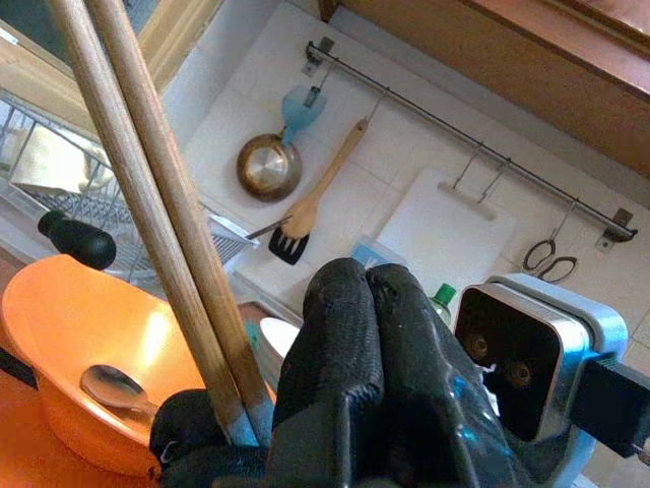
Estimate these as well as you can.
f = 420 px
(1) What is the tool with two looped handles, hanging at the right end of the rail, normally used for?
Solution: It is normally used for cutting things such as paper or food packaging.
(2) What depth would a depth sensor at the camera report for pixel (149,321), in mm?
Solution: 334 mm
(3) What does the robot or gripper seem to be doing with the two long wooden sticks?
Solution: It seems to be holding or handling the sticks near an orange bowl in a kitchen.
(4) Can you tell if the metal spoon seen at (115,386) is more than 200 mm away from the camera? Write 1 for yes and 0 for no.
Solution: 1
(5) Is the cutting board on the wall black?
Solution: No, it's white.
(6) Order pixel (572,45) and pixel (243,98) by distance to the camera: which is closest?
Solution: pixel (572,45)
